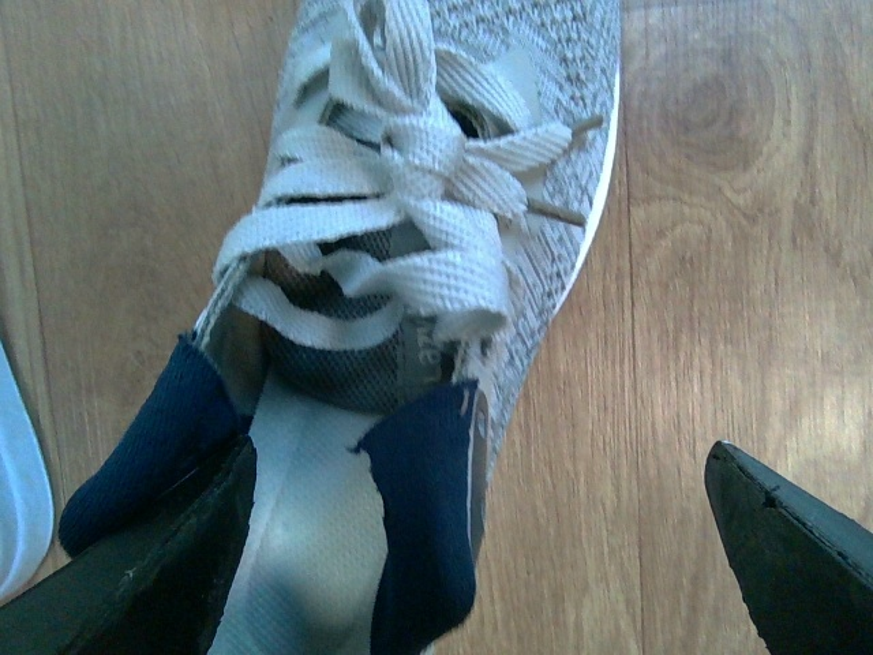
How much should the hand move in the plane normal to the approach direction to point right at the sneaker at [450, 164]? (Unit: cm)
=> Move the gripper 0.6 centimetres to the left and 4.9 centimetres up.
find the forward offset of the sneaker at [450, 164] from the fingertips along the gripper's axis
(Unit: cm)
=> I'd say 1.4 centimetres.
